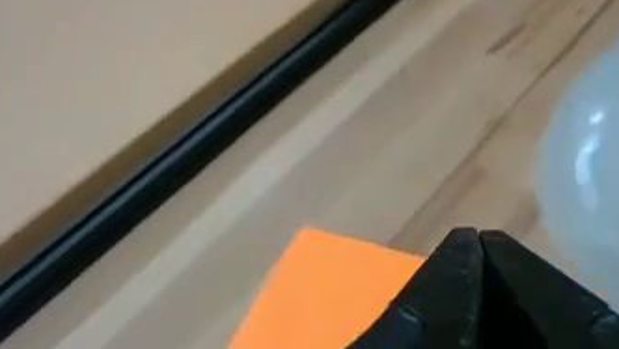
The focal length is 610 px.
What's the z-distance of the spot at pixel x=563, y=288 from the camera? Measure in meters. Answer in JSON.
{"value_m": 0.075}

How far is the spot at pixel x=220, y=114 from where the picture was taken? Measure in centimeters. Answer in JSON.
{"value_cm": 39.1}

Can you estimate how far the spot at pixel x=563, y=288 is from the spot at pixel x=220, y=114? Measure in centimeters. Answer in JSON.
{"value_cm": 33.2}

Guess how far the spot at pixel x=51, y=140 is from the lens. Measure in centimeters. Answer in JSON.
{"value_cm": 46.2}

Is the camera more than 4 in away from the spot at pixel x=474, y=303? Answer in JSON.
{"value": false}

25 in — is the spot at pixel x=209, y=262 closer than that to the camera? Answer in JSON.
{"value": true}

